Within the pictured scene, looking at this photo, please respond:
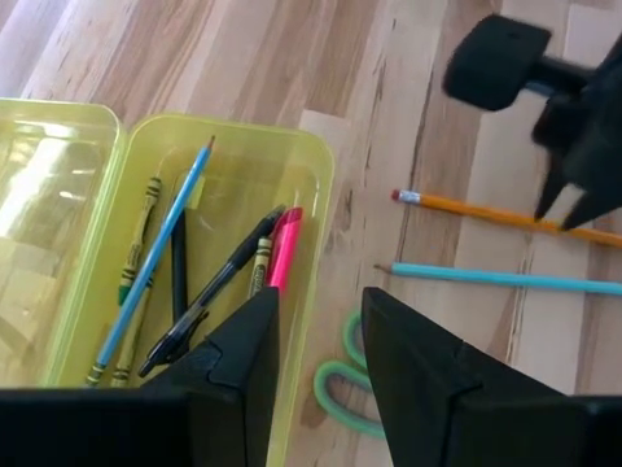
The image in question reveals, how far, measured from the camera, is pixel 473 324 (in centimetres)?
28.3

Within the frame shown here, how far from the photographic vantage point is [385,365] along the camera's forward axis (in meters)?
0.087

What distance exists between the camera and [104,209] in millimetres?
267

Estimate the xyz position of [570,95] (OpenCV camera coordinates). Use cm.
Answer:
(13.0, -6.9, 21.6)

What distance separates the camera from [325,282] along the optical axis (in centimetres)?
29.0

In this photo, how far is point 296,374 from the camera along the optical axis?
272 millimetres

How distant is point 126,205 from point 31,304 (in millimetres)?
95

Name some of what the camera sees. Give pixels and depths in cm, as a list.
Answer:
- green-handled scissors (338,382): 27.1 cm

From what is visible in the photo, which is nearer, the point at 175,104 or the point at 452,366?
the point at 452,366

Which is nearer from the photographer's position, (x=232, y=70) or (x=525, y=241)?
(x=525, y=241)

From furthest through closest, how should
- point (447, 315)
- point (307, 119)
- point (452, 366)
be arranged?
point (307, 119) > point (447, 315) > point (452, 366)

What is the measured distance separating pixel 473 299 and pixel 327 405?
0.121 metres

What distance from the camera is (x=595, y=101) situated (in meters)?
0.201

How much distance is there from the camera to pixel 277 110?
0.324 meters

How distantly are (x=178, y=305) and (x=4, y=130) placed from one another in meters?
0.203

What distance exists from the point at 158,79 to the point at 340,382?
0.266 m

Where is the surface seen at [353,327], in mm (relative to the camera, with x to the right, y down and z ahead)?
(27, 62, 277)

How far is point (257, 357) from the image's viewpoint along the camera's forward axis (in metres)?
0.069
